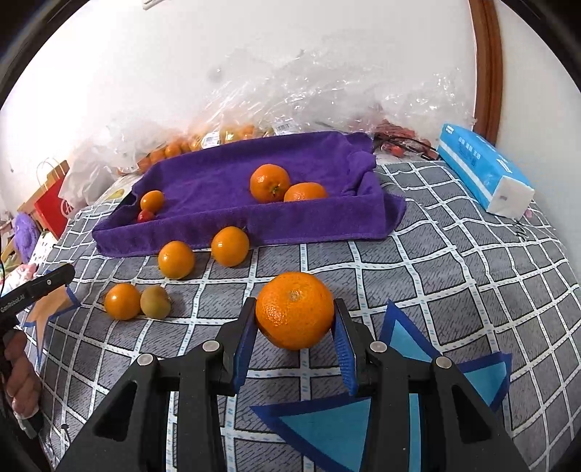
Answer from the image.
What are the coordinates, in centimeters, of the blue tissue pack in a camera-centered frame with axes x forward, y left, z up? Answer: (20.4, -22.7, 10.2)
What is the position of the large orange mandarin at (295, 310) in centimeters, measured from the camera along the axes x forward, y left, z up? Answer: (9.7, 0.0, -2.8)
